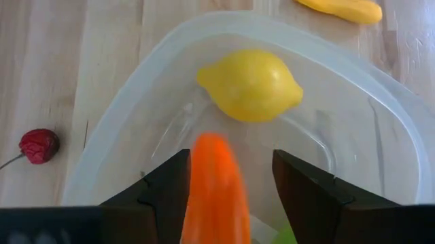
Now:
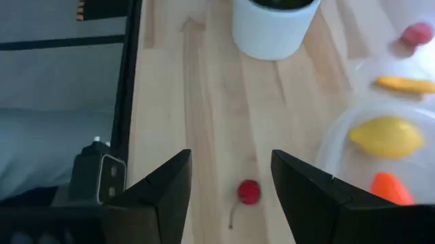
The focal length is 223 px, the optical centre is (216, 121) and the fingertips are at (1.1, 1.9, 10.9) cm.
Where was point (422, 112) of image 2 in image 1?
[321, 49]
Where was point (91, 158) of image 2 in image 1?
out of view
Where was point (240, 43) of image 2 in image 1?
out of view
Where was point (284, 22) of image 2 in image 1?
out of view
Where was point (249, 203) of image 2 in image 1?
[33, 161]
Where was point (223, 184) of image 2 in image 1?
[19, 130]
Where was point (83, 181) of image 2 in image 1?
out of view
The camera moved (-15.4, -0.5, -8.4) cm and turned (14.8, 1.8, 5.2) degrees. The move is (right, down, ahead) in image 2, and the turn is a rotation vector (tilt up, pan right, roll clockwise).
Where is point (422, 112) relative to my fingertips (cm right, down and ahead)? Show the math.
Same point in image 1: (321, 49)
Lens distortion: small
Corrected for the turn = (321, 49) rotated by (-14.8, -1.8, -5.2) degrees = (303, 101)
Parallax in x = 303 - 422 = -119 px
Pixels from centre = 303 - 216 = 87 px
Depth = (focal length × move right - pixels from centre × move ahead) / parallax = (223 × (-15.4) - 87 × (-8.4)) / (-119) = (-3434.2 - (-730.8)) / (-119) = -2703.4 / (-119) = 22.7 cm
Right of the camera ≈ 21.3 cm
Down from the camera ≈ -0.9 cm
Offset = (right, down, depth) - fingertips = (21.3, -0.9, 22.7) - (1.1, 1.9, 10.9) = (20.2, -2.8, 11.8) cm
Between the fingers? no
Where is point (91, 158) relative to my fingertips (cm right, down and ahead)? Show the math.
Same point in image 1: out of view, so can't triangulate
Depth ≈ 19.2 cm
Right of the camera = (x - centre x) × depth / focal length = (91 - 216) × 19.2 / 223 = -10.8 cm
Down from the camera = (y - centre y) × depth / focal length = (158 - 121) × 19.2 / 223 = 3.2 cm
Offset = (right, down, depth) - fingertips = (-10.8, 3.2, 19.2) - (1.1, 1.9, 10.9) = (-11.9, 1.3, 8.3) cm
Between the fingers? no
